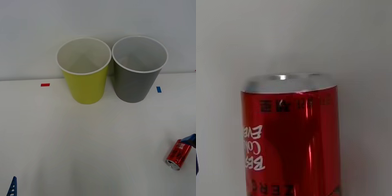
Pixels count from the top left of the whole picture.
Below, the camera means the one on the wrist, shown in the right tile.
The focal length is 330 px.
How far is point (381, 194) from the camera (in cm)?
19.1
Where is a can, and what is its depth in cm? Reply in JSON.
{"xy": [294, 183], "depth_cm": 15.8}
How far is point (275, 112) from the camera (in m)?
0.157
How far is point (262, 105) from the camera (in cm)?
15.8
